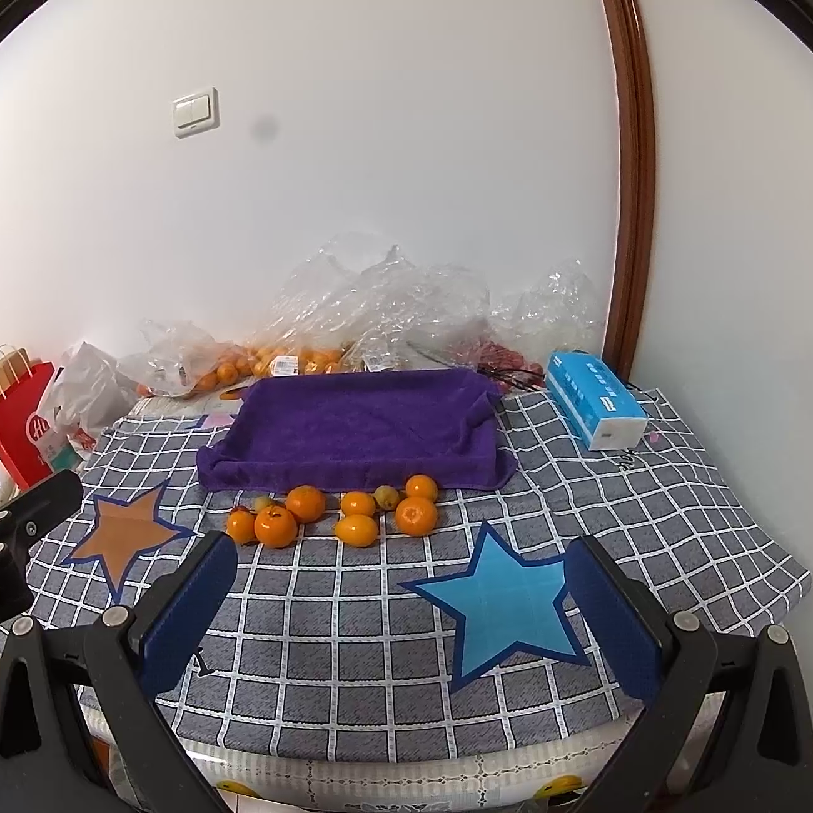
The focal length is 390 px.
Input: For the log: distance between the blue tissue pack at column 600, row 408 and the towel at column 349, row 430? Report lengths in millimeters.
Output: 327 mm.
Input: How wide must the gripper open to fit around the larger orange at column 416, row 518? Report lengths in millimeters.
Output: 41 mm.
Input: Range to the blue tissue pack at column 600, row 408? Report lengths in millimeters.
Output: 433 mm.
